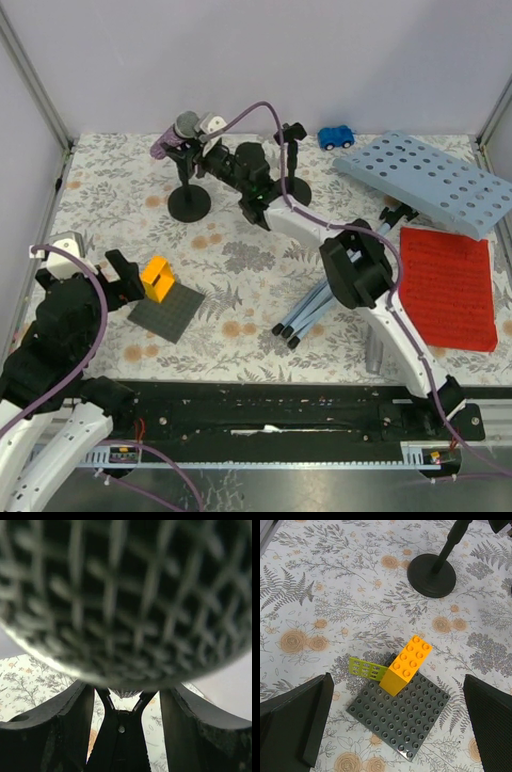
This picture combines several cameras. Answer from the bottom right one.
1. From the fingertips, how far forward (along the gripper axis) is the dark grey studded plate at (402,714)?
7.1 cm
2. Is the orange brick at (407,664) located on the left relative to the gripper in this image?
no
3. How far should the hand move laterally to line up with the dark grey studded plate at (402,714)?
right by 0.6 cm
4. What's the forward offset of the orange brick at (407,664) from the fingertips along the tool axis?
9.2 cm
